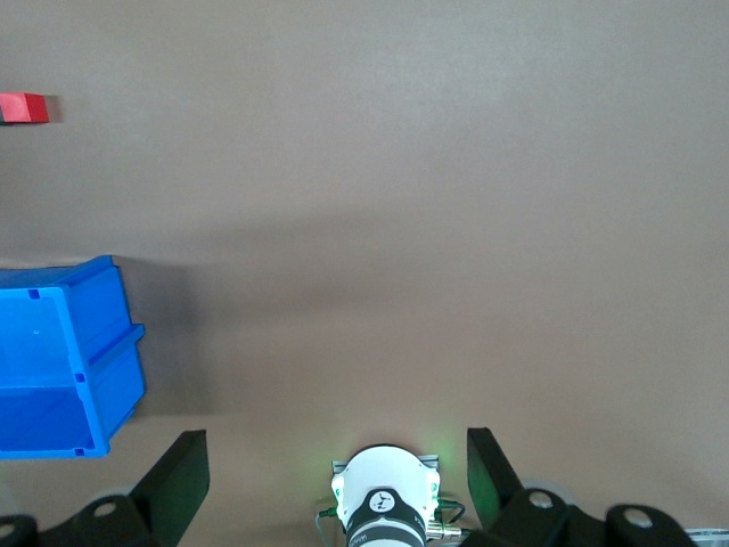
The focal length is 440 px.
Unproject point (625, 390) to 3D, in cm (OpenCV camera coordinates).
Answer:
(41.9, 18.6, 70.8)

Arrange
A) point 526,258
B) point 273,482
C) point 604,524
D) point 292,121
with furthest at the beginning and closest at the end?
1. point 273,482
2. point 526,258
3. point 292,121
4. point 604,524

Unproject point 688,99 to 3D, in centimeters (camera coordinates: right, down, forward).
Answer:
(42.1, -23.0, 57.3)

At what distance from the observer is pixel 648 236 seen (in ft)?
2.07

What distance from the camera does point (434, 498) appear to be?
75.1 centimetres

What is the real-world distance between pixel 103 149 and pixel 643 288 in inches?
32.07

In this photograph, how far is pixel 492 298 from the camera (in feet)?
2.19

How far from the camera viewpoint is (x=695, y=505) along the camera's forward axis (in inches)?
30.42

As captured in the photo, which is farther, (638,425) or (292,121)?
(638,425)

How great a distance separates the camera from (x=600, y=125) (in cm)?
58.7

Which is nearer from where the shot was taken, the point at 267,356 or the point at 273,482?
the point at 267,356

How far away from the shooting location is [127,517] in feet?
0.33

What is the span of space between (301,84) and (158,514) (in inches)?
22.40

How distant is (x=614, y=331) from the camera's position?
0.68 metres

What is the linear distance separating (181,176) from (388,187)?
29.8 cm

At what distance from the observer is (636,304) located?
2.174 ft

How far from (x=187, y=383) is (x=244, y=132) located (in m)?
0.42

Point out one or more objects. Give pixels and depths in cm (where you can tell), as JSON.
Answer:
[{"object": "red cube", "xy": [23, 108], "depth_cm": 57.5}, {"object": "bin", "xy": [68, 353]}]
